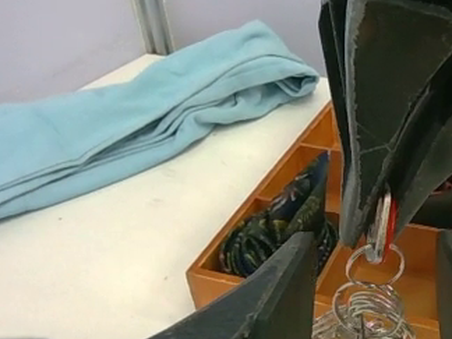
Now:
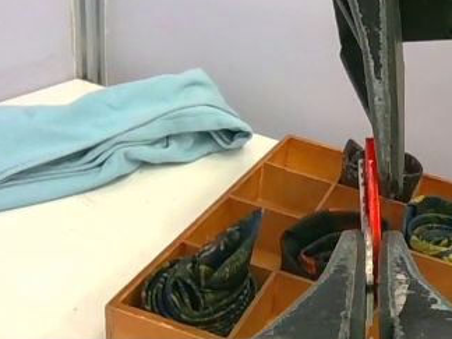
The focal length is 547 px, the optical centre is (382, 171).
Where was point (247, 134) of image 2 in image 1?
[314, 78]
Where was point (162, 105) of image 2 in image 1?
[224, 63]
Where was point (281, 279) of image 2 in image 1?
hidden
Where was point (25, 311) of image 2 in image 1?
[120, 286]
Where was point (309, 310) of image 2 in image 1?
on the gripper
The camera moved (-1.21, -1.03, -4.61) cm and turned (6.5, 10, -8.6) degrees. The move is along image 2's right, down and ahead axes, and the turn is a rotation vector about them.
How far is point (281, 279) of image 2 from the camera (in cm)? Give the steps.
In image 1: hidden, so can't triangulate
Depth by eye ≈ 43.0 cm
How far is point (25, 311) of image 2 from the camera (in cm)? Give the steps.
In image 1: (120, 286)
Lens distortion: too large to triangulate
Depth by eye ≈ 40.4 cm
